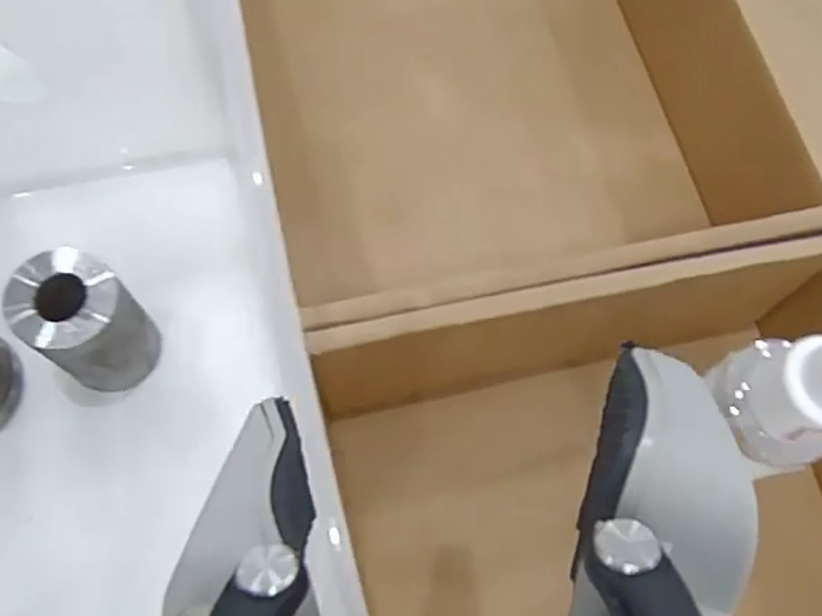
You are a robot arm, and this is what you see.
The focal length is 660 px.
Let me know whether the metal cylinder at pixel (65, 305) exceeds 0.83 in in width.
Yes.

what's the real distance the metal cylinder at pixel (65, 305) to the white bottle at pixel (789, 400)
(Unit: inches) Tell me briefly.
Close to 9.4 in.

